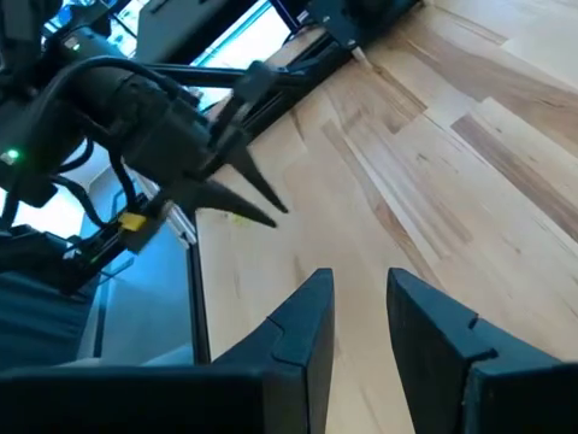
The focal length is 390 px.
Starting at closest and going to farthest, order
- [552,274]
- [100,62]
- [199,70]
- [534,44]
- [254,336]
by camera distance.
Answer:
1. [254,336]
2. [552,274]
3. [100,62]
4. [534,44]
5. [199,70]

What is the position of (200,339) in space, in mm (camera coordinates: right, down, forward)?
(-92, 129, 421)

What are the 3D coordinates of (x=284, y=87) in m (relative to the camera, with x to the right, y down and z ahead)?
(-0.004, -0.179, 0.543)

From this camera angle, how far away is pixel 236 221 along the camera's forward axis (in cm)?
49.3

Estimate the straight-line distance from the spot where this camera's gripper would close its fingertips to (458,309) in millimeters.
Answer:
34

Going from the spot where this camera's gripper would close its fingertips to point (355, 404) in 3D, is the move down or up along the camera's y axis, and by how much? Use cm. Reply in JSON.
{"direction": "down", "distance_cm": 11.7}

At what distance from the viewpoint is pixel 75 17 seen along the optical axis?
0.992 ft

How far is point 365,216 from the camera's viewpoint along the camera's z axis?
0.364 m

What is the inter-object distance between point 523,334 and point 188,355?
12.72 inches

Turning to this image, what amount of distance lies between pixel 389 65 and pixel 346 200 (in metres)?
0.192

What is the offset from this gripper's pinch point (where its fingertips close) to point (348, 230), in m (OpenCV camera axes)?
(0.036, -0.005, 0.260)

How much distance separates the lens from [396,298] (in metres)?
0.090

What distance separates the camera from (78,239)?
66.4cm

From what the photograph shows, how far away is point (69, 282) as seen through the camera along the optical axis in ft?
2.156

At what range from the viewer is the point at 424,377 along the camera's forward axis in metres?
0.074

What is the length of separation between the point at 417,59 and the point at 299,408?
18.06 inches

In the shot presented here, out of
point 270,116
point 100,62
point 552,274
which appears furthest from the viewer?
point 270,116

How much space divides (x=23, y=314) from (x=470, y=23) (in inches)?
92.11

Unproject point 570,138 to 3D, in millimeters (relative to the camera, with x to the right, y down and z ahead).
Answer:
(212, -60, 273)

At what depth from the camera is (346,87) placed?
0.495m

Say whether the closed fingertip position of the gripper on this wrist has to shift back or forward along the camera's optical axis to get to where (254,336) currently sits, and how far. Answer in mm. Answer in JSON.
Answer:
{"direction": "back", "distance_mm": 40}

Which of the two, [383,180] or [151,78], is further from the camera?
[383,180]

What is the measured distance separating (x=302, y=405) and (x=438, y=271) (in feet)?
0.850

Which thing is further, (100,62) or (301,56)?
(301,56)

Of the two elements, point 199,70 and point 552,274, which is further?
point 199,70

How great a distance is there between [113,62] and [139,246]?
0.136 m

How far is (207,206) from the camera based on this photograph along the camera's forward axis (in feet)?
1.059
